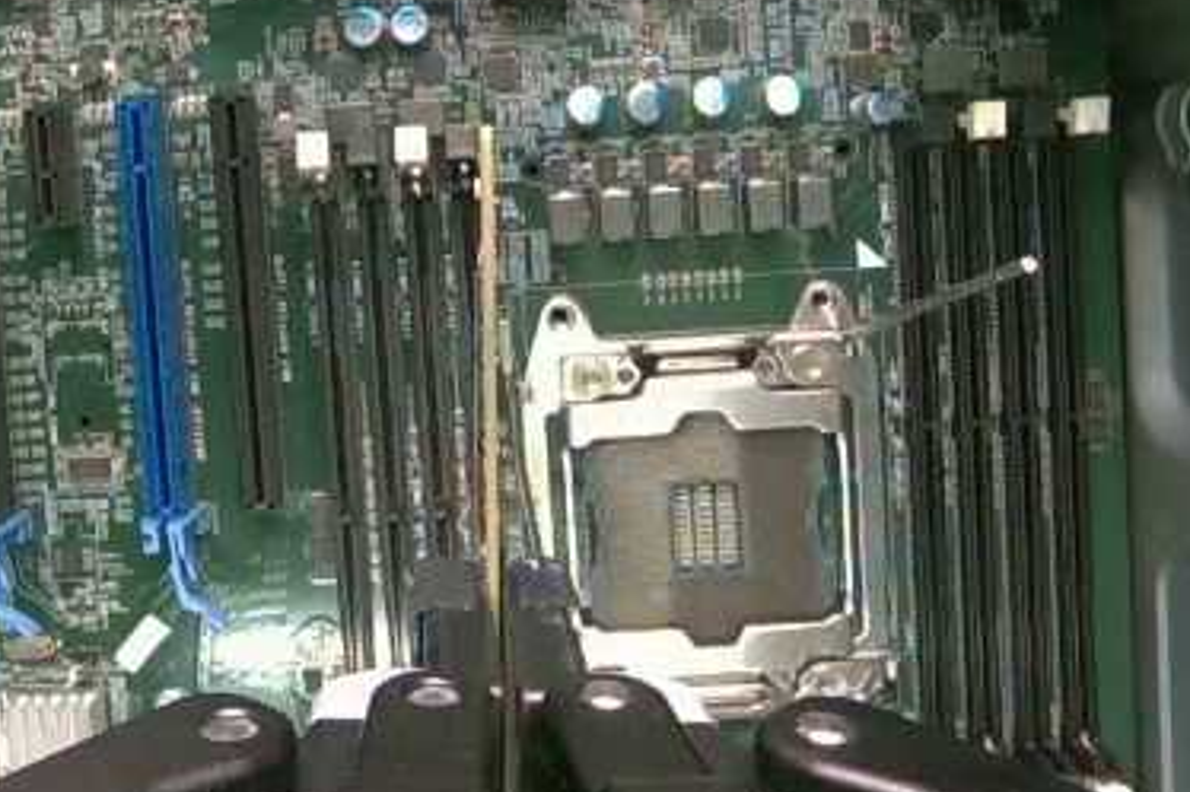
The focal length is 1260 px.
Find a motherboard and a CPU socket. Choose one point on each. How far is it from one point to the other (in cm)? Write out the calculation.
Motherboard: at (170, 275), depth ≈ 27.4 cm
CPU socket: at (707, 481), depth ≈ 27.3 cm
Difference across the image ≈ 12.6 cm
Depth difference = 27.4 − 27.3 = 0.1 cm
Total distance = √(difference across the image² + depth difference²) = √(12.6² + 0.1²) = 12.6 cm
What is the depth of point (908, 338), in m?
0.270
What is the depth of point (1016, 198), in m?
0.267
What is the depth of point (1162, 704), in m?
0.265
